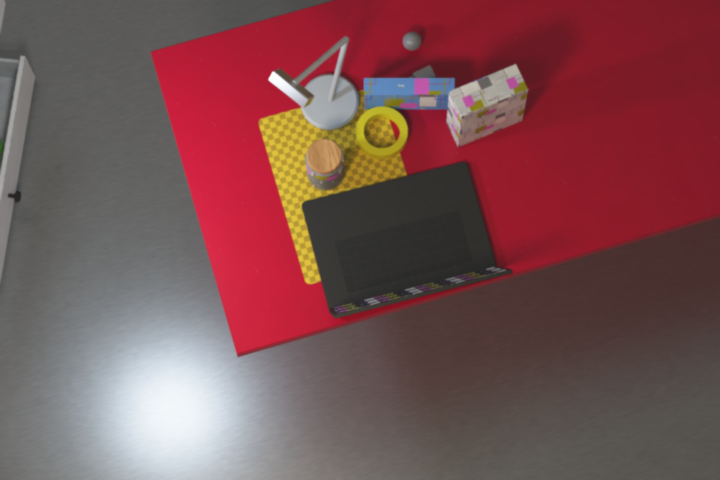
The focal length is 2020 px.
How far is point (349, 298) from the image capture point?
13.480 feet

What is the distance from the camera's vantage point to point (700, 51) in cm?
426.1

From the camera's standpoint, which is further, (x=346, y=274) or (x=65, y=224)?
(x=65, y=224)

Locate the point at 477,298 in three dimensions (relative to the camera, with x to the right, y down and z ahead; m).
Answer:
(0.284, 0.141, 4.882)

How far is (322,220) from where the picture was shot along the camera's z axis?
415.5 centimetres

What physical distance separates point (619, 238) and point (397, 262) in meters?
0.460

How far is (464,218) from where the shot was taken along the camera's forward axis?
4.153 metres

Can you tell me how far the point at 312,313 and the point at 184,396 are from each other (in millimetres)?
811

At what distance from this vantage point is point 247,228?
13.667ft

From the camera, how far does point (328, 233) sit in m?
4.147

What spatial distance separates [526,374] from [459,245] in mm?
783

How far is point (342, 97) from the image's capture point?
13.852 feet

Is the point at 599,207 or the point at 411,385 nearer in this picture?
the point at 599,207

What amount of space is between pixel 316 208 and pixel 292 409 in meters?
0.804

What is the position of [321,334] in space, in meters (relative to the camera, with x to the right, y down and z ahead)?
(-0.093, 0.229, 4.862)

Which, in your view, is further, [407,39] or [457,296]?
[457,296]

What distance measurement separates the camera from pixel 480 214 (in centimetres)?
415.5
